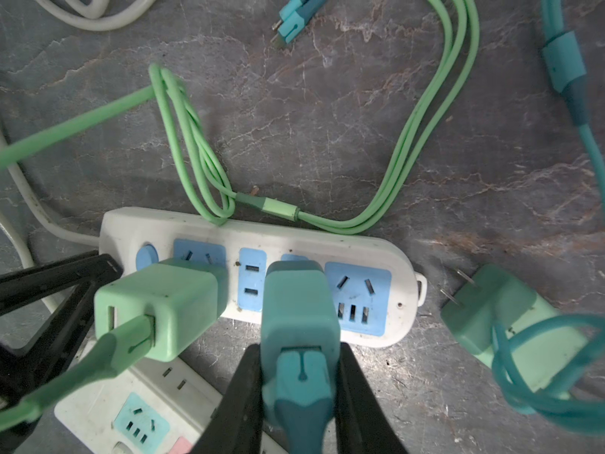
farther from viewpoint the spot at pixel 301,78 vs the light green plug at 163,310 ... the spot at pixel 301,78
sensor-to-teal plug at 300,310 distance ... 8.5 centimeters
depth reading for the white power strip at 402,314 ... 13.1 centimeters
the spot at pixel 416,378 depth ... 16.4 centimeters
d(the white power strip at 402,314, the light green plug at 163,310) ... 11.2 centimeters
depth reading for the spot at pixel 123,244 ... 15.5 centimeters
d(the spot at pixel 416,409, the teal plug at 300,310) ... 13.8 centimeters
